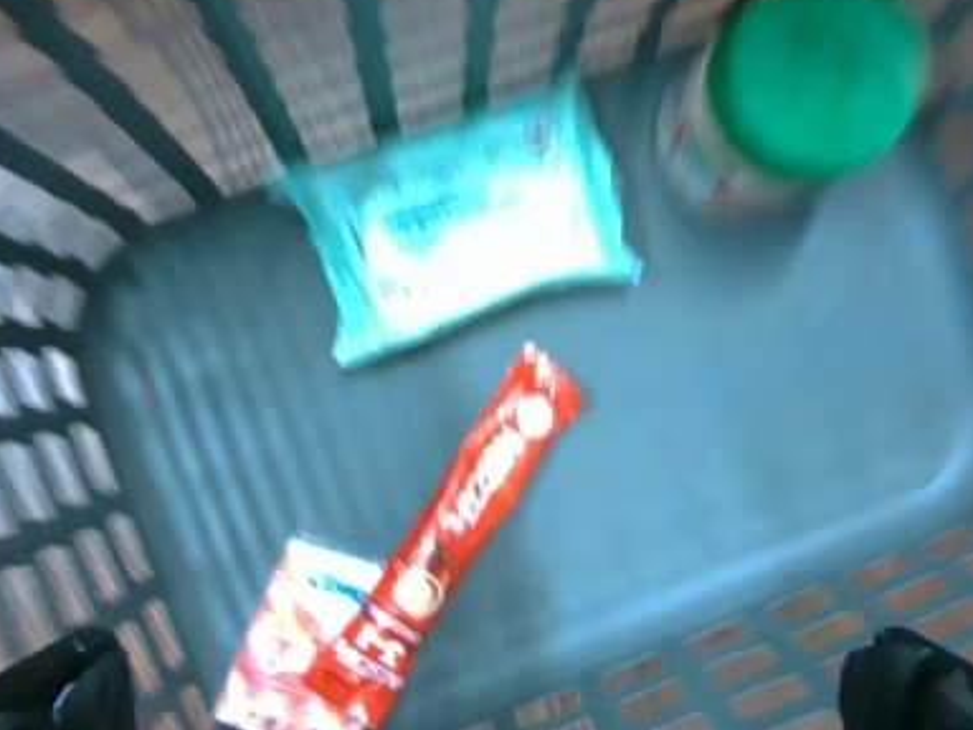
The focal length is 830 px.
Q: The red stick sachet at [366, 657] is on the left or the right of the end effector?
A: left
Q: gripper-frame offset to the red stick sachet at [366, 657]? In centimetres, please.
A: 5.0 to the left / 15.6 down / 15.9 forward
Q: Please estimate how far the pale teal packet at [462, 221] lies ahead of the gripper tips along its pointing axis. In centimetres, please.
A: 23.1
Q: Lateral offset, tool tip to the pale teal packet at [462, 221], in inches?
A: 0.6 to the left
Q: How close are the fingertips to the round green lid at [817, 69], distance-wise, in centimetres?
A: 23.9
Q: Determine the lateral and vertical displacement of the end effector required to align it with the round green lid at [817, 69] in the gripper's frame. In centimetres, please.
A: 10.2 to the right / 4.6 up
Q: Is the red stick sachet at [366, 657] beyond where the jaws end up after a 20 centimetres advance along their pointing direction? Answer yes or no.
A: No.
